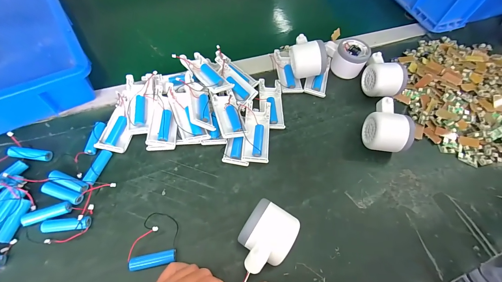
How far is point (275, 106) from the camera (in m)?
0.398
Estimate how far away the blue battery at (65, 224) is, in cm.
28.5
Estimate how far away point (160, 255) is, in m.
0.274
